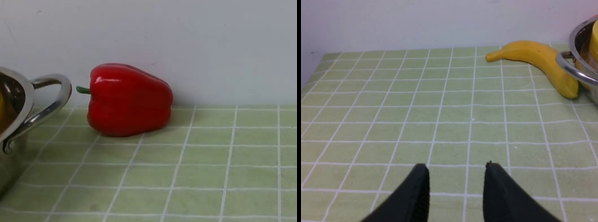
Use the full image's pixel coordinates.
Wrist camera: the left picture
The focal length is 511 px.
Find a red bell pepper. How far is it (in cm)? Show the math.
Location: (130, 99)
Edges: (90, 98), (171, 103)
Apparent size = √((171 - 90)² + (103 - 98)²) = 81 px
Physical size ≈ 8.4 cm
Depth = focal length · physical size / apparent size = 511 · 8.4 / 81 = 53.0 cm
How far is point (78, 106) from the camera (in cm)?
56.4
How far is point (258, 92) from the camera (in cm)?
56.3
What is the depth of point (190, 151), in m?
0.467
